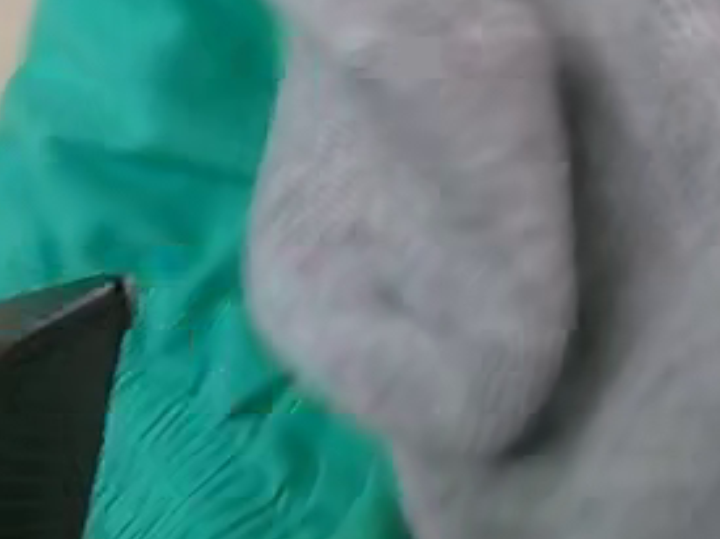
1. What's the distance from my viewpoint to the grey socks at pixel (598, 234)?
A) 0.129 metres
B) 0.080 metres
B) 0.080 metres
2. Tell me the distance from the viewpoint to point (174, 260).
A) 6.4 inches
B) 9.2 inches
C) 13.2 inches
A) 6.4 inches
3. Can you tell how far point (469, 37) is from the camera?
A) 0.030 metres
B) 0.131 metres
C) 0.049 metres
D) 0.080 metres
D) 0.080 metres
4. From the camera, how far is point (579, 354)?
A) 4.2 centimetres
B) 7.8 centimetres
B) 7.8 centimetres
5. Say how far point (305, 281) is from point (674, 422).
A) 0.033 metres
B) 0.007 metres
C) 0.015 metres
A) 0.033 metres
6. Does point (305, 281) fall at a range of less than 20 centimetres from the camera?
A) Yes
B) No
A) Yes
